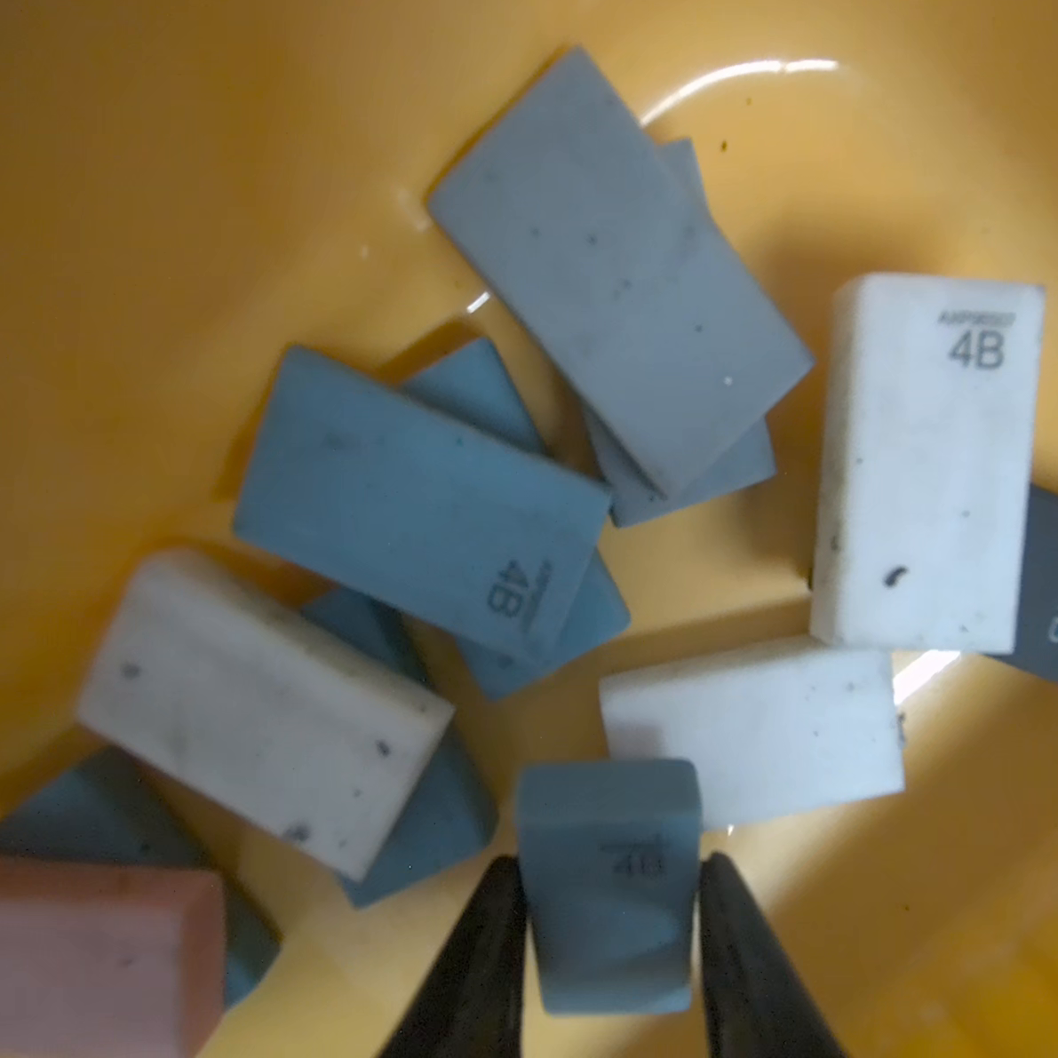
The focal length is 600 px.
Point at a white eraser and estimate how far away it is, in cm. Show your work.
Position in the image: (936, 341)
Edge pixels: (823, 456), (1029, 473)
Apparent span = sqrt((1029 - 823)**2 + (473 - 456)**2) = 207 px
Real span ~ 2.7 cm
Distance from the camera = focal length * real span / apparent span = 600 * 2.7 / 207 = 7.8 cm
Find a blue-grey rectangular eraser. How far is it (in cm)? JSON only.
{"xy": [610, 819], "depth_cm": 7.9}
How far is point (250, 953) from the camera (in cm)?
10.8
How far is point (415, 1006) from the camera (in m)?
0.066
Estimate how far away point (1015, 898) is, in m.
0.108
